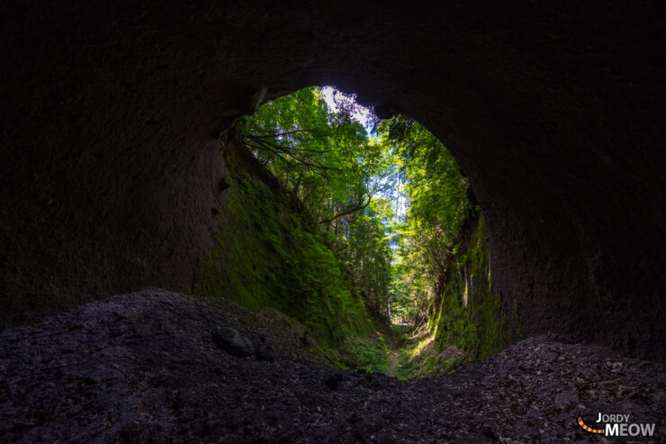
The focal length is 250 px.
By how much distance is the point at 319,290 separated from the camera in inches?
343

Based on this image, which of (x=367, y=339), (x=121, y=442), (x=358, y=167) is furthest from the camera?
(x=367, y=339)

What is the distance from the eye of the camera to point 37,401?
165 cm

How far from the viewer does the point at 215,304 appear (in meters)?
4.48

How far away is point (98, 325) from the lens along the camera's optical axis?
8.55 ft

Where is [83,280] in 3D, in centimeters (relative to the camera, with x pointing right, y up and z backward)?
(-300, -70, -296)

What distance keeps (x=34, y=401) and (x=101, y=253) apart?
204cm

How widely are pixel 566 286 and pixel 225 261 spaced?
6.06 metres

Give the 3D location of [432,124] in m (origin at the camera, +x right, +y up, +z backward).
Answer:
(1.57, 1.53, -3.89)

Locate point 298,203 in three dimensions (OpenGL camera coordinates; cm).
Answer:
(-149, 81, -1058)

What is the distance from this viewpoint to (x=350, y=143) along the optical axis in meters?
6.89

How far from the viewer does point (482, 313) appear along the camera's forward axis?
18.2ft

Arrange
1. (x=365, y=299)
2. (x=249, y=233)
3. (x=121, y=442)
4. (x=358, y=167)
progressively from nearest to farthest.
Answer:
(x=121, y=442)
(x=249, y=233)
(x=358, y=167)
(x=365, y=299)

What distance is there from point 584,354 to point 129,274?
5858 mm

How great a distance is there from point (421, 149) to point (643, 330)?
515 cm

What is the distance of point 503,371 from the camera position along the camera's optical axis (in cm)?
312

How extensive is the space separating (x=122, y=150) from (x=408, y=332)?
2020 cm

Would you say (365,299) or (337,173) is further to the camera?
(365,299)

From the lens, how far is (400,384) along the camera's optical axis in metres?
3.19

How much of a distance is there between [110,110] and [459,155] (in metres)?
4.71

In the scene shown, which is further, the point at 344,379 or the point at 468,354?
the point at 468,354

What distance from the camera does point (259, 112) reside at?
241 inches

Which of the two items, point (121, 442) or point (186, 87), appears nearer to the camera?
point (121, 442)
